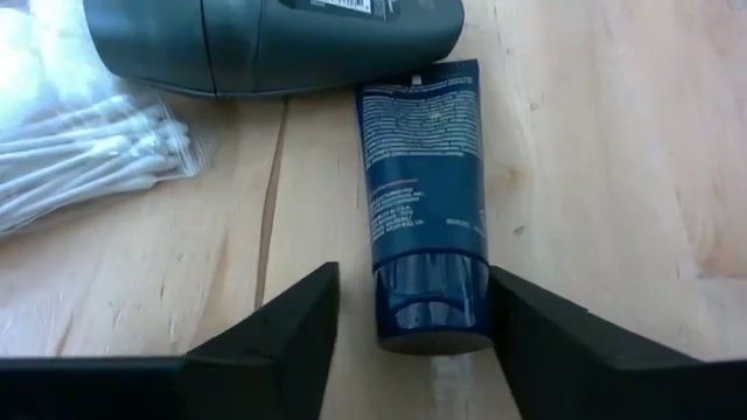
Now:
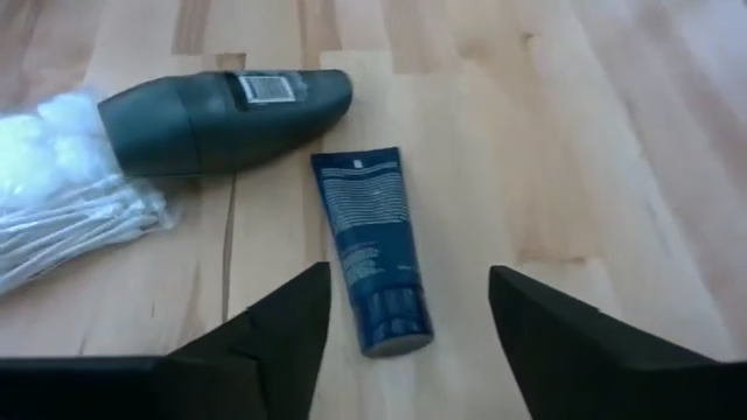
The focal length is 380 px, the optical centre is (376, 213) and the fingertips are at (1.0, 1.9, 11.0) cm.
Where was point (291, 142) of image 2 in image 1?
[362, 74]
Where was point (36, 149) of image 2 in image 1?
[18, 53]
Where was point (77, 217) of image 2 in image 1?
[71, 151]
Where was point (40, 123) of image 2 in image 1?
[26, 19]
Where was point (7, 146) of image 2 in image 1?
out of view
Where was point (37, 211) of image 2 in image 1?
[17, 139]
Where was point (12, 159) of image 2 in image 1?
out of view
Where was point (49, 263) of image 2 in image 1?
[28, 213]
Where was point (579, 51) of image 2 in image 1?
out of view
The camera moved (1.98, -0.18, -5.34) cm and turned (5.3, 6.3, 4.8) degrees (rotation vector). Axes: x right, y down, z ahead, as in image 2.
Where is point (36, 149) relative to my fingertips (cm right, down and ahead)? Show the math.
Same point in image 1: (18, 53)
Lens distortion: small
With the camera's turn undone = (18, 53) rotated by (-5.3, -6.3, -4.8) degrees = (-69, 111)
Parallax in x = -69 − 36 = -105 px
Pixels from centre = -69 − 376 = -445 px
Depth = (focal length × move right − pixels from centre × move ahead) ÷ parallax = (380 × 1.98 − (-445) × (-5.34)) ÷ (-105) = (752.4 − 2376.3) ÷ (-105) = -1623.9 ÷ (-105) = 15.5 cm
Right of the camera ≈ -14.1 cm
Down from the camera ≈ -2.6 cm
Offset = (right, down, depth) − fingertips = (-14.1, -2.6, 15.5) − (1.0, 1.9, 11.0) = (-15.1, -4.5, 4.5) cm
Is that point where the fingertips would close? no
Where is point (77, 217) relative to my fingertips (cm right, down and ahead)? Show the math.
Same point in image 1: (71, 151)
Lens distortion: small
With the camera's turn undone = (71, 151) rotated by (-5.3, -6.3, -4.8) degrees = (-5, 212)
Parallax in x = -5 − 77 = -82 px
Pixels from centre = -5 − 376 = -381 px
Depth = (focal length × move right − pixels from centre × move ahead) ÷ parallax = (380 × 1.98 − (-381) × (-5.34)) ÷ (-82) = (752.4 − 2034.54) ÷ (-82) = -1282.14 ÷ (-82) = 15.6 cm
Right of the camera ≈ -12.5 cm
Down from the camera ≈ 0.2 cm
Offset = (right, down, depth) − fingertips = (-12.5, 0.2, 15.6) − (1.0, 1.9, 11.0) = (-13.5, -1.7, 4.6) cm
Is that point where the fingertips would close? no
